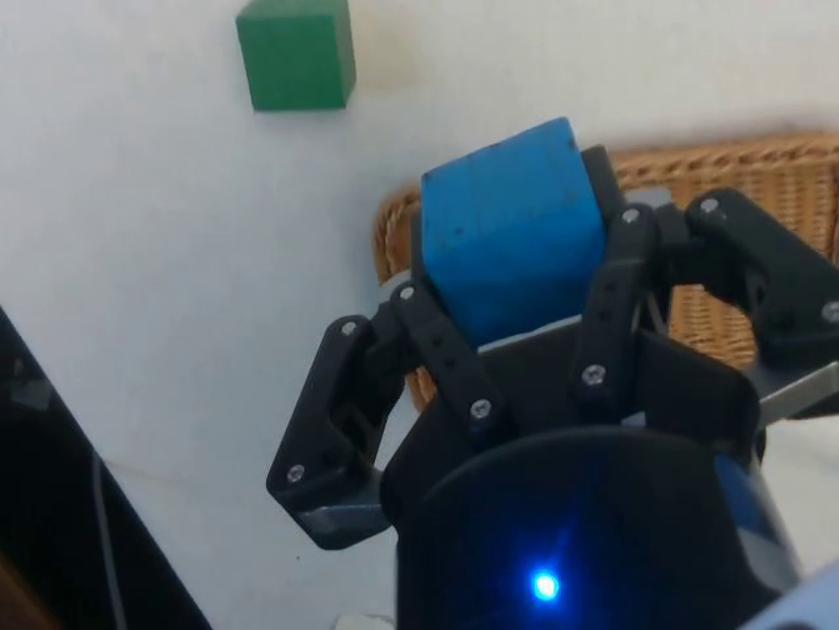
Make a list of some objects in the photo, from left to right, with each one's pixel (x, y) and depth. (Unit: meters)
1. green cube: [298, 54], 0.405 m
2. wicker basket: [796, 179], 0.466 m

